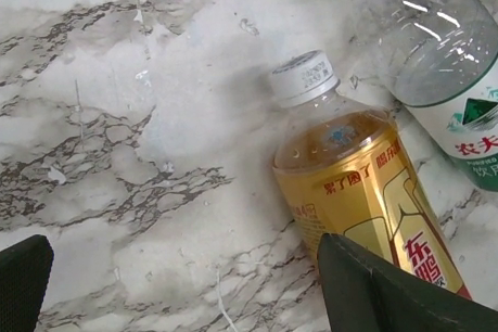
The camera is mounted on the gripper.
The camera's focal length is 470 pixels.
gripper lateral delta to the label @ (497, 126) (millimeters; count left as positive) = -172
TCP advance needed to reach the label @ (497, 126) (millimeters) = 111
the bottle @ (452, 72) L/R of the fingertips = right
